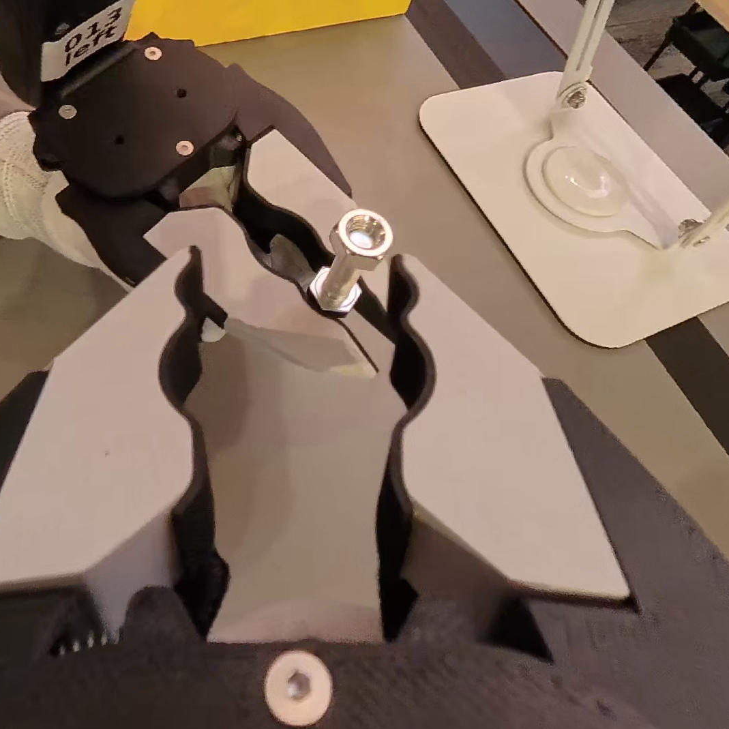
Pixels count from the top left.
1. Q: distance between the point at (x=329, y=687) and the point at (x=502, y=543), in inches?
1.1 inches.
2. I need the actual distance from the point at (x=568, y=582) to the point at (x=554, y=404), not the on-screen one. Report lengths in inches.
1.2 inches.
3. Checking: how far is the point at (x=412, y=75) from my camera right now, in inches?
16.7 inches.
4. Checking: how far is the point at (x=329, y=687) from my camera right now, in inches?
2.1 inches.
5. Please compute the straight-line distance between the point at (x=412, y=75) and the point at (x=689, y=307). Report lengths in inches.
10.2 inches.
